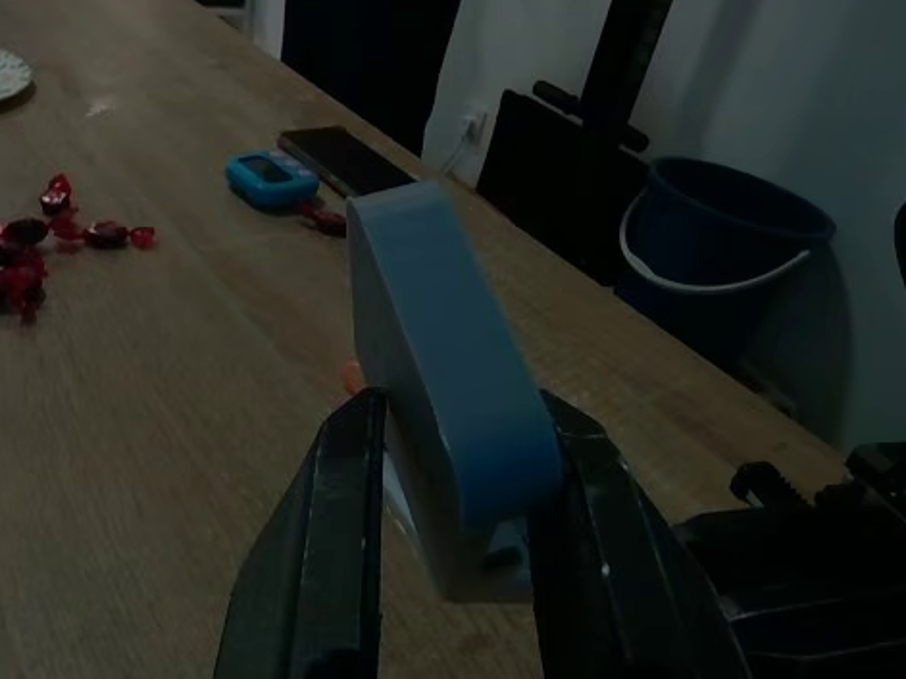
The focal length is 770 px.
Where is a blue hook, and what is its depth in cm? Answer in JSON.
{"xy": [441, 379], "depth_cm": 8.2}
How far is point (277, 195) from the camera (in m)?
0.56
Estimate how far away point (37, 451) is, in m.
0.34
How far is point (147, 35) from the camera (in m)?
0.83
